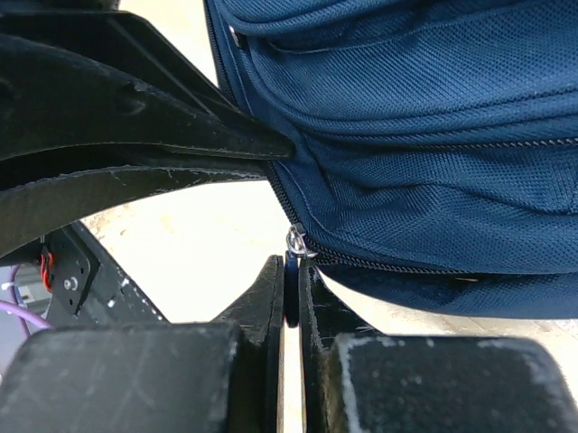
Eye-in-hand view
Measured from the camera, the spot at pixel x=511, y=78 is 3.4 in away.
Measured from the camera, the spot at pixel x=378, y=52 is 4.1 in away.
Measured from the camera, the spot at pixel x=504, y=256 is 4.2 in away.
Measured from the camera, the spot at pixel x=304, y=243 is 5.2 in away.
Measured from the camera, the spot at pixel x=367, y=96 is 4.2 in away.
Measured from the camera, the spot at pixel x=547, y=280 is 4.6 in away.
